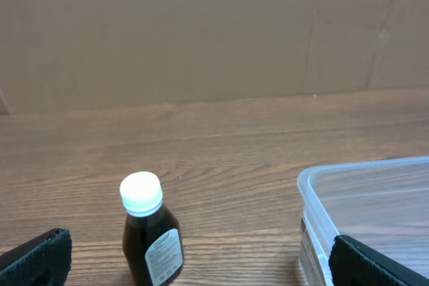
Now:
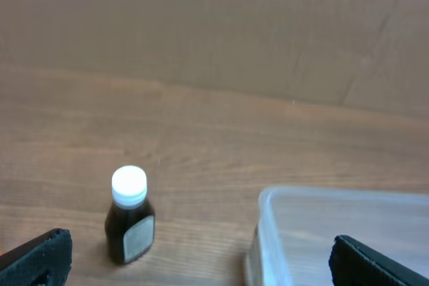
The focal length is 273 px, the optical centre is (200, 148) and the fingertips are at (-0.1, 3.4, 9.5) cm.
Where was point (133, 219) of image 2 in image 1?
[153, 232]
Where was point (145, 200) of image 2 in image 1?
[162, 208]
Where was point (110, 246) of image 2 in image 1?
[133, 271]
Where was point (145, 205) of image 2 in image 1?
[163, 215]
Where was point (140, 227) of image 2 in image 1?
[163, 243]
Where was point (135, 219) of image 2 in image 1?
[155, 232]
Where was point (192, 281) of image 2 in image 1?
out of view
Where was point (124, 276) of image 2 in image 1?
out of view
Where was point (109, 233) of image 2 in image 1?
[129, 253]
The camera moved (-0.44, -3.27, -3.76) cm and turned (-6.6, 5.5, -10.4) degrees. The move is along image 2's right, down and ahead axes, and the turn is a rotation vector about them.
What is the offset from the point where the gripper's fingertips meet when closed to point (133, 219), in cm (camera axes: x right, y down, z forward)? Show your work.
Match in image 1: (153, 232)
Lens distortion: small
Corrected for the turn = (153, 232) rotated by (6.6, -5.5, 10.4) degrees = (116, 188)
Disparity in y = 188 − 219 = -31 px
Pixels from centre = 188 − 148 = 40 px
Depth = (focal length × move down − pixels from centre × move ahead) ÷ disparity = (273 × (-3.27) − 40 × (-3.76)) ÷ (-31) = (-892.71 − (-150.4)) ÷ (-31) = -742.31 ÷ (-31) = 23.9 cm
Right of the camera = (x − centre x) × depth ÷ focal length = (133 − 200) × 23.9 ÷ 273 = -5.9 cm
Down from the camera = (y − centre y) × depth ÷ focal length = (219 − 148) × 23.9 ÷ 273 = 6.2 cm
From the fingertips = (right, down, depth) − fingertips = (-5.9, 6.2, 23.9) − (-0.1, 3.4, 9.5) = (-5.8, 2.8, 14.4) cm
Would closing now pinch that exact spot? no
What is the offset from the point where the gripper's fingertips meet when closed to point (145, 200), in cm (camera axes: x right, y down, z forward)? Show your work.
Match in image 1: (162, 208)
Lens distortion: small
Corrected for the turn = (162, 208) rotated by (6.6, -5.5, 10.4) degrees = (128, 167)
Disparity in y = 167 − 200 = -33 px
Pixels from centre = 167 − 148 = 19 px
Depth = (focal length × move down − pixels from centre × move ahead) ÷ disparity = (273 × (-3.27) − 19 × (-3.76)) ÷ (-33) = (-892.71 − (-71.44)) ÷ (-33) = -821.27 ÷ (-33) = 24.9 cm
Right of the camera = (x − centre x) × depth ÷ focal length = (145 − 200) × 24.9 ÷ 273 = -5.0 cm
Down from the camera = (y − centre y) × depth ÷ focal length = (200 − 148) × 24.9 ÷ 273 = 4.7 cm
From the fingertips = (right, down, depth) − fingertips = (-5.0, 4.7, 24.9) − (-0.1, 3.4, 9.5) = (-4.9, 1.3, 15.4) cm
Would closing now pinch that exact spot? no
